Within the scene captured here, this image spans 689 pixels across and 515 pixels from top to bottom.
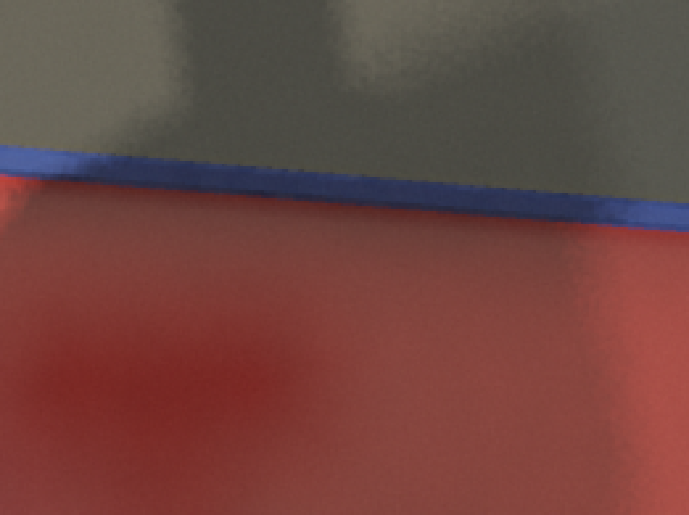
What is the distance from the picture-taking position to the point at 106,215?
0.14 meters

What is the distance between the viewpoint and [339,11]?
133 mm

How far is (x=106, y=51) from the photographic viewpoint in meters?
0.13

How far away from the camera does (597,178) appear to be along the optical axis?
5.32 inches

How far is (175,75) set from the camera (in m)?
0.13

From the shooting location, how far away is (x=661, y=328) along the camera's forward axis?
0.14 metres

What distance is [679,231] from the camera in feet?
0.47

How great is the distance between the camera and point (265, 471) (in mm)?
137

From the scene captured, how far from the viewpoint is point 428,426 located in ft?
0.46
